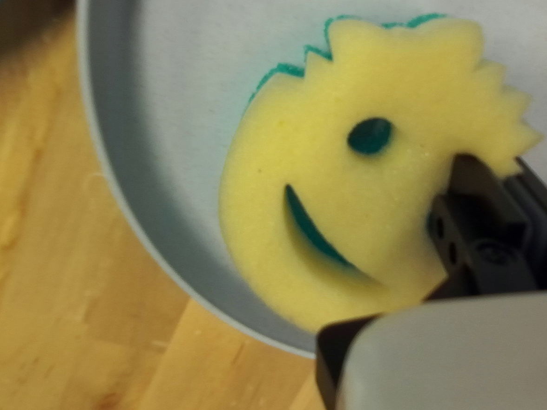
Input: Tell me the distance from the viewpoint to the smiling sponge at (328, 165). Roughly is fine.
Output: I'd estimate 6 in.
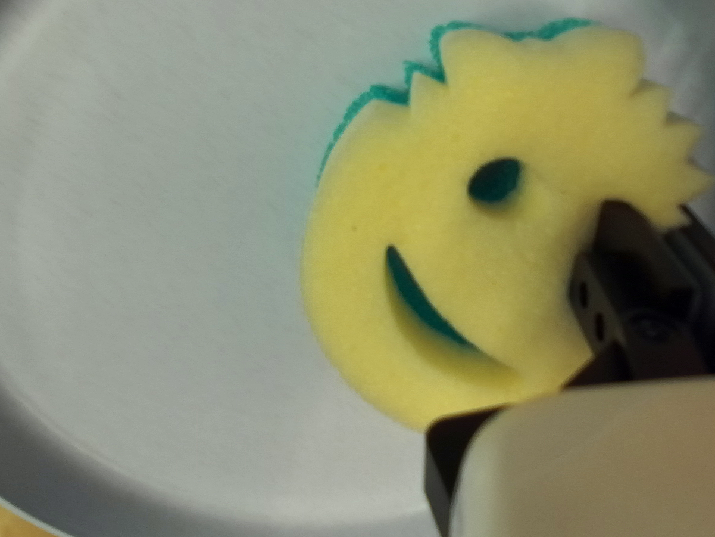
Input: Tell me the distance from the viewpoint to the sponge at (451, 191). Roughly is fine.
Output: I'd estimate 5 in.
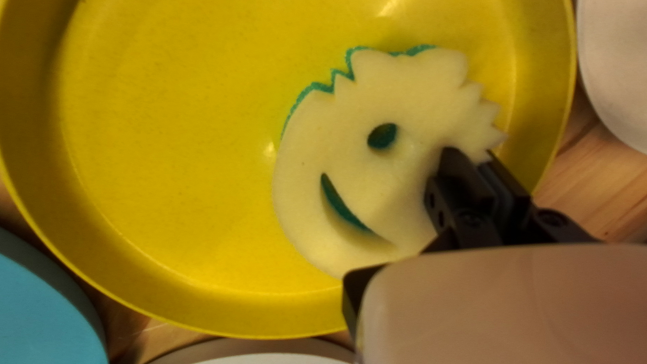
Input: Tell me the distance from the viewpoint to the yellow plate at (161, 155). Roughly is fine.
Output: I'd estimate 7 in.
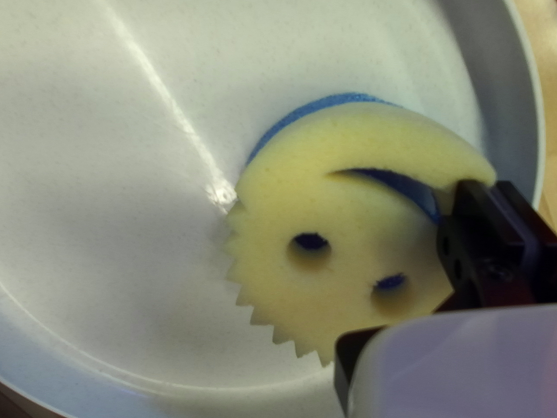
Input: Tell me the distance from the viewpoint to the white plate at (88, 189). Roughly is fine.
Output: I'd estimate 8 in.
